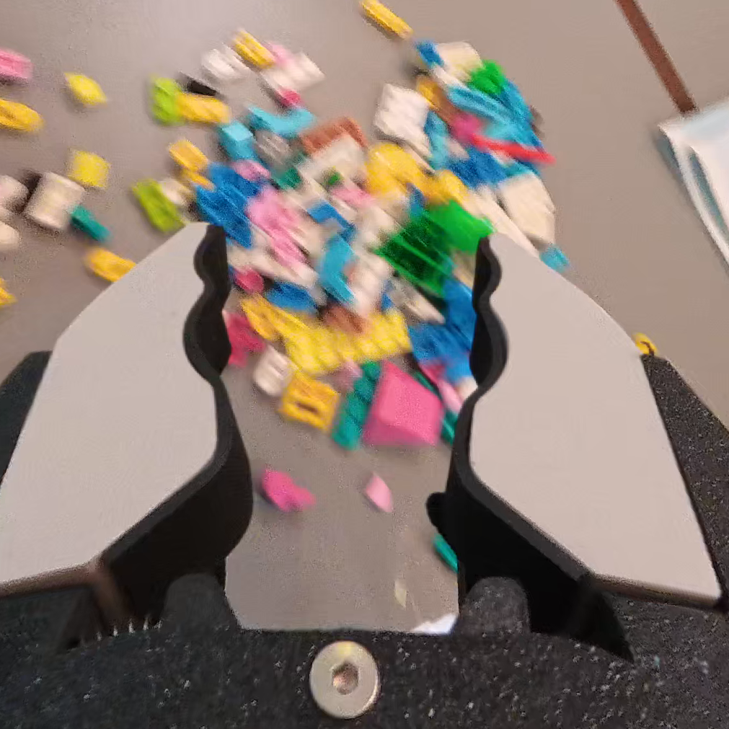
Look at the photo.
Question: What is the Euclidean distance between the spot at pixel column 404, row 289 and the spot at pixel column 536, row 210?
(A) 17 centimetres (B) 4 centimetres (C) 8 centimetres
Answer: (C)

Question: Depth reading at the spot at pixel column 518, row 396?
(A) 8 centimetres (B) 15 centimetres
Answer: (A)

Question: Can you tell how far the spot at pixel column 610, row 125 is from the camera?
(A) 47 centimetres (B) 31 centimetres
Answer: (B)

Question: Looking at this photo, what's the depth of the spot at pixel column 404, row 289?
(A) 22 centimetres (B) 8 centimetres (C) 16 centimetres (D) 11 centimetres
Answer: (A)

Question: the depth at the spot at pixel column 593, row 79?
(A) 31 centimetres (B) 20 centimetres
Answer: (A)

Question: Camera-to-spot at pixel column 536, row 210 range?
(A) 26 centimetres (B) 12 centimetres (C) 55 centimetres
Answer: (A)

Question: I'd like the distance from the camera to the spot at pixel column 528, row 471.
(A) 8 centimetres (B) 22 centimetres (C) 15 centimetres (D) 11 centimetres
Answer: (A)

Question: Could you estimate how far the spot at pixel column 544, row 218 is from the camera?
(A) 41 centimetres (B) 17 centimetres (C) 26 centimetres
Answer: (C)

